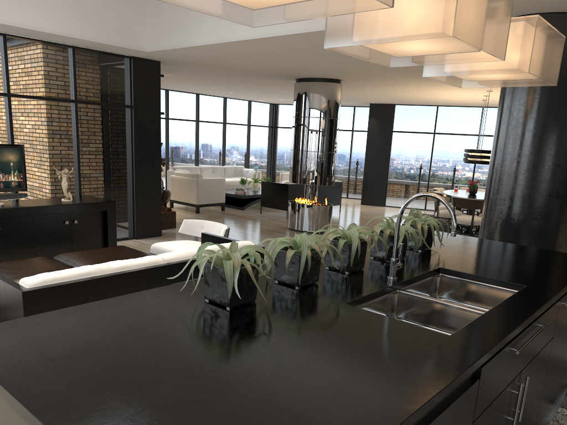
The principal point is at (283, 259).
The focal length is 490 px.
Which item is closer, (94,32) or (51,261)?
(51,261)

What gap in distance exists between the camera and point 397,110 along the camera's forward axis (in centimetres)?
1305

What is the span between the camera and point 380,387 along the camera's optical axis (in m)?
1.26

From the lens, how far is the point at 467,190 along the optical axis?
11.0 m

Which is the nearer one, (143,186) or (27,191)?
(27,191)

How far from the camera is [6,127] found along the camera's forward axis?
616 centimetres

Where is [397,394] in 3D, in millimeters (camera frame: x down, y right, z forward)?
(340, 286, 1224)

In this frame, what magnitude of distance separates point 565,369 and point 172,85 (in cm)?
1045

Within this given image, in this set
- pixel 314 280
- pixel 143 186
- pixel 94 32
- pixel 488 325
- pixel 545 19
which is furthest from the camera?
pixel 143 186

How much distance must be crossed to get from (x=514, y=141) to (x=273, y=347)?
3.50 m

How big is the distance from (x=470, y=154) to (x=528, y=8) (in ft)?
18.6

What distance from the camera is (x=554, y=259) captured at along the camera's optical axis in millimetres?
2882

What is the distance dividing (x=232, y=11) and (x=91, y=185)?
615 centimetres

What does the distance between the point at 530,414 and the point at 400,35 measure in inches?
68.9

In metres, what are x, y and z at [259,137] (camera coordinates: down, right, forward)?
(-3.77, -0.74, 15.11)

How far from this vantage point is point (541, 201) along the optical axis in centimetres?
410

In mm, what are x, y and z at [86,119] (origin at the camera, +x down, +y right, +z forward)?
(-1978, -2786, 6899)

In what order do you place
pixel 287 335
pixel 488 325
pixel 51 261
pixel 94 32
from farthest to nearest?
pixel 94 32
pixel 51 261
pixel 488 325
pixel 287 335

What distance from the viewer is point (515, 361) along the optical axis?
1.81 meters

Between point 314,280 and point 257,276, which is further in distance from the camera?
point 314,280

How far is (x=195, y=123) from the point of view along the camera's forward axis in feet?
43.2

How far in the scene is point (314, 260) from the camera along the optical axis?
2.09 meters

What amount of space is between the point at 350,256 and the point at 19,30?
545 centimetres
